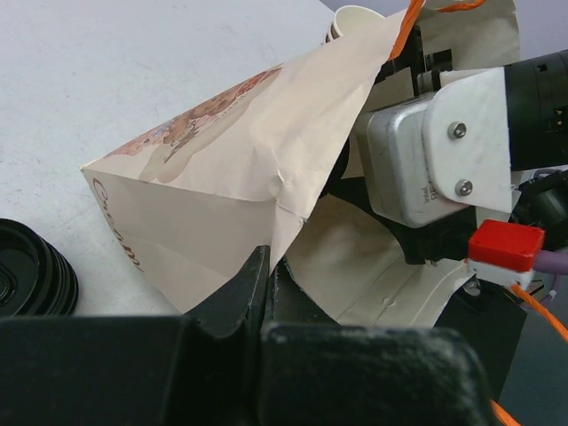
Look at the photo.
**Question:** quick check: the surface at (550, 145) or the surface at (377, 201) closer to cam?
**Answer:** The surface at (377, 201) is closest.

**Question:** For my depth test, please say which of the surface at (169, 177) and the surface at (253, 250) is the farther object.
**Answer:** The more distant is the surface at (169, 177).

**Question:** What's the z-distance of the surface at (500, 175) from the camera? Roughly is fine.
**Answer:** About 123 millimetres from the camera.

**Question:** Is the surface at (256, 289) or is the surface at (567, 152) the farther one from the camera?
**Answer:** The farther one is the surface at (567, 152).

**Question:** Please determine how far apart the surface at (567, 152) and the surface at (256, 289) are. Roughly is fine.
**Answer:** Roughly 167 millimetres in a straight line.

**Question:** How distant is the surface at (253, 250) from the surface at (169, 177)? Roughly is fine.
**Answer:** ~66 millimetres

